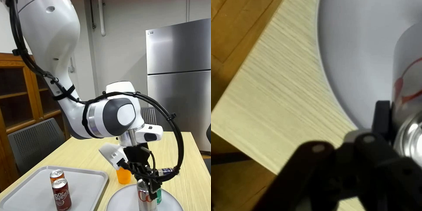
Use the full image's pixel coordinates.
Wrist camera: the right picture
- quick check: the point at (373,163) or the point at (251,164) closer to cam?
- The point at (373,163) is closer to the camera.
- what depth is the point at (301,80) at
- Looks like 31.2 centimetres.
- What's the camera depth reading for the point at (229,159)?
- That's 144.1 centimetres.
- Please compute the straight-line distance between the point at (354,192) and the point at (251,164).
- Roughly 144.8 centimetres.
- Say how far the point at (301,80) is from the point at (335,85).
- That's roughly 4.1 centimetres.
